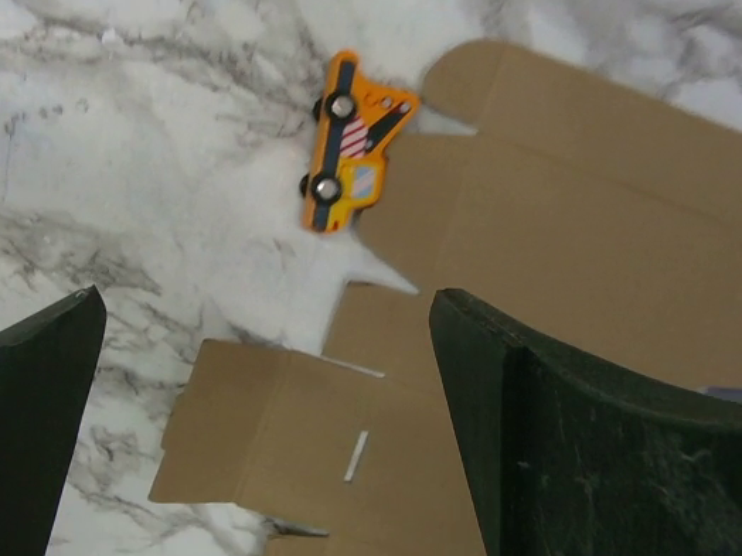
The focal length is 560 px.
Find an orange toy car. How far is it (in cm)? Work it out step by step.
Location: (360, 113)
Endpoints: (311, 230), (374, 84)
Size in pixels = √((374 - 311)² + (230 - 84)²) = 159 px
Physical size ≈ 7.7 cm
Distance = focal length × physical size / size in pixels = 560 × 7.7 / 159 = 27.1 cm
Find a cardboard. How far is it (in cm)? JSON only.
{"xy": [586, 212], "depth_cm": 30.1}
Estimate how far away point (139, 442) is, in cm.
29.1
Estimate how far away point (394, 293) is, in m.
0.296
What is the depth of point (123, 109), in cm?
27.8
